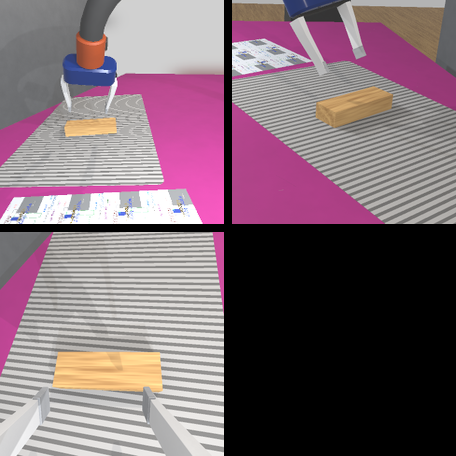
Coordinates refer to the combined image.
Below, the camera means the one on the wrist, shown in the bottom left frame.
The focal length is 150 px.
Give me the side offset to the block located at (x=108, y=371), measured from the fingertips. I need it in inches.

right 0.5 in

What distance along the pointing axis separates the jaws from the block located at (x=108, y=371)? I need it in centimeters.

about 6.0 cm

